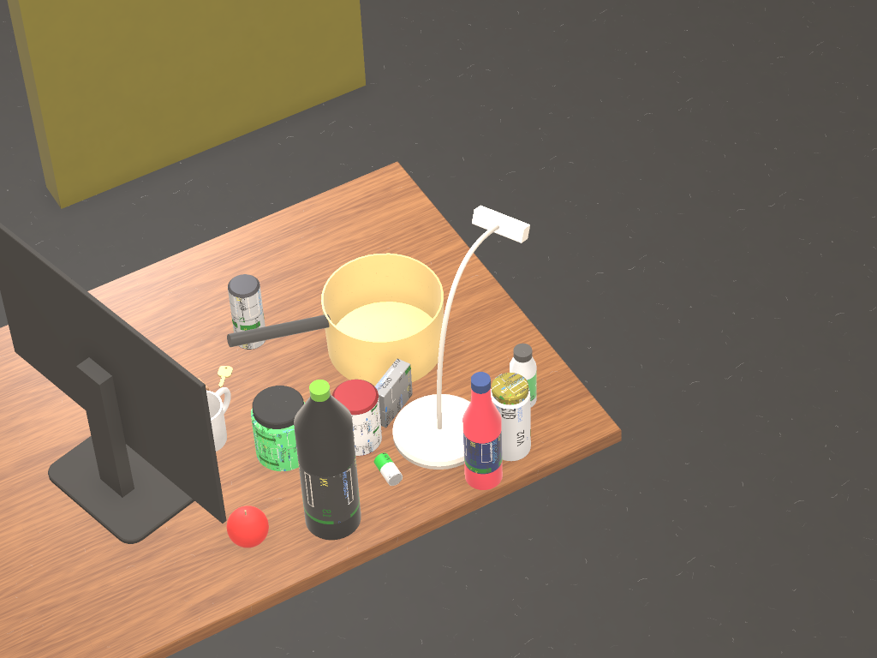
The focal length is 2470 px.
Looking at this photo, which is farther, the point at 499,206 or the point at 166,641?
the point at 499,206

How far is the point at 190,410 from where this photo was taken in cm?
356.7

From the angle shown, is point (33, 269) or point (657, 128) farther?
point (657, 128)

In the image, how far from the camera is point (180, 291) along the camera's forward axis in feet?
13.83

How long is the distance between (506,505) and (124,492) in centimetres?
134.6

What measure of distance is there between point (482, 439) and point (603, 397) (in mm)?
1488

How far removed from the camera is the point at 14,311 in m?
3.87

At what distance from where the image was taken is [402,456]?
12.938 ft

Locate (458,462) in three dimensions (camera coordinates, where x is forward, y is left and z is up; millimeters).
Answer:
(3921, -32, -212)

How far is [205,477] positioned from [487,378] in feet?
1.49

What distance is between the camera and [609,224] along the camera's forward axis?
18.431 feet

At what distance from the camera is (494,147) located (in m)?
5.80

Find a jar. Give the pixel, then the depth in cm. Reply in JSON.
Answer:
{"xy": [276, 427], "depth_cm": 385.6}

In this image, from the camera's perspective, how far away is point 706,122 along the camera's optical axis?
5.84 meters

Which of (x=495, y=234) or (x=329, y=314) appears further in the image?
(x=495, y=234)

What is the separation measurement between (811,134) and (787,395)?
0.82m

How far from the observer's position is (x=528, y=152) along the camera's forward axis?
5.79 metres

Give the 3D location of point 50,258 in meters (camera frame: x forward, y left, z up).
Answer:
(5.606, 0.880, 0.160)

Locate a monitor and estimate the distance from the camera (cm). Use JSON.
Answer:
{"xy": [121, 397], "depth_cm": 374.0}
